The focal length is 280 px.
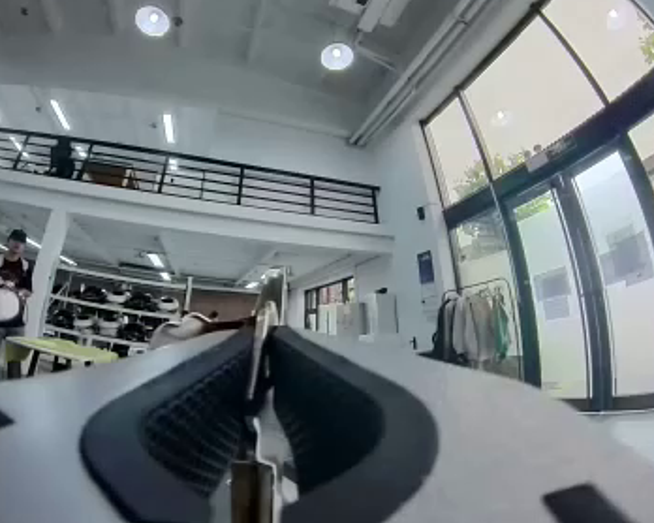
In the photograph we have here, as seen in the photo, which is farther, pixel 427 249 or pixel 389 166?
pixel 389 166

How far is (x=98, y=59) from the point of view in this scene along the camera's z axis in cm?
325.7

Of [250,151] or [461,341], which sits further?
[250,151]

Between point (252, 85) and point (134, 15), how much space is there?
2696 mm

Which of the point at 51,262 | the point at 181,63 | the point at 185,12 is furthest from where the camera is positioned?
the point at 181,63

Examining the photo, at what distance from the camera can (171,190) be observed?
12.833ft

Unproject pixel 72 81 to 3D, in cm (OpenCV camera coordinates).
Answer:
(-453.2, -305.0, 306.7)

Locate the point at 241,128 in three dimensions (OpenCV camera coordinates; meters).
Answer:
(-1.476, -2.331, 4.458)

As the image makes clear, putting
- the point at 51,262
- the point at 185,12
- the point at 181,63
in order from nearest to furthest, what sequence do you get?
the point at 51,262, the point at 185,12, the point at 181,63

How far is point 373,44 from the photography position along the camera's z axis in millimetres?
3962

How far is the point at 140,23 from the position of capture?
2363mm

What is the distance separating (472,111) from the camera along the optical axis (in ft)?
11.697

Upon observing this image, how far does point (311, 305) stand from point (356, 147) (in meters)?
4.456

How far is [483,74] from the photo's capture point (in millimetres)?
3292

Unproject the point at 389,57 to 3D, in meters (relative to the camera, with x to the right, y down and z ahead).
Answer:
(1.277, -3.464, 4.190)

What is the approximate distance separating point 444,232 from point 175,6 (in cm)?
577.5

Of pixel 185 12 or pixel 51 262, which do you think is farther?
pixel 185 12

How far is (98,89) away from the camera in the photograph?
3.281 meters

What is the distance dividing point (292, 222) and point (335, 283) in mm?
3043

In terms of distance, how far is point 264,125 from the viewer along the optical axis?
4.639 metres

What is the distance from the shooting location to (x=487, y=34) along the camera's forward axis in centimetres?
277.3

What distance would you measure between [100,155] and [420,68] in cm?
518.6

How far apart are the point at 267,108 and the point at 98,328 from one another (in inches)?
178.32
